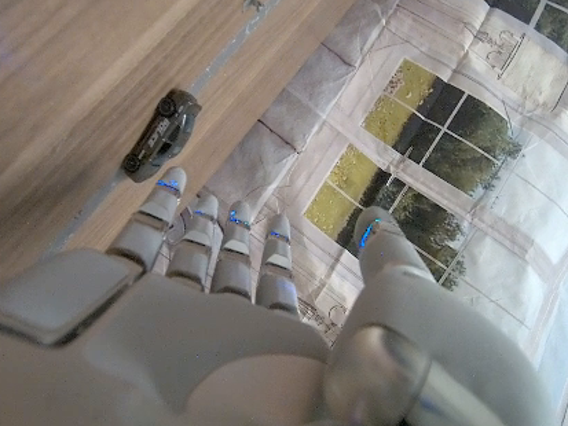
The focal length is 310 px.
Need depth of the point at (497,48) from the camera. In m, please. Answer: 0.594 meters
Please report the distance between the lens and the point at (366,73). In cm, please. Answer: 58.2 centimeters
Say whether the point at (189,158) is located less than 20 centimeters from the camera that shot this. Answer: Nope
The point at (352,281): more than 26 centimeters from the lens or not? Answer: Yep
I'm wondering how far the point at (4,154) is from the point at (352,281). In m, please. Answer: 0.482 meters
